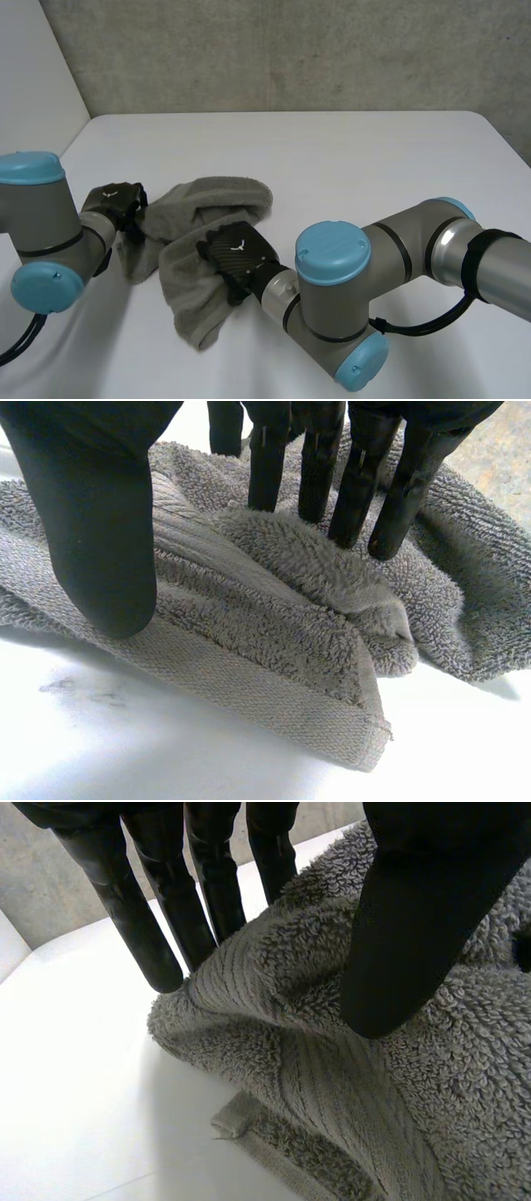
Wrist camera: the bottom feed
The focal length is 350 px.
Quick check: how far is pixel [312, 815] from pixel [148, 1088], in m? 0.522m.
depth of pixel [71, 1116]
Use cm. 24.7cm.
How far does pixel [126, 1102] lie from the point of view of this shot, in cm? 24.7cm.
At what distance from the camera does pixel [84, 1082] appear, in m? 0.268m.
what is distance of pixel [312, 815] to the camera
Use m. 0.575m.
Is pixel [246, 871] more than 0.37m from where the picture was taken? Yes.
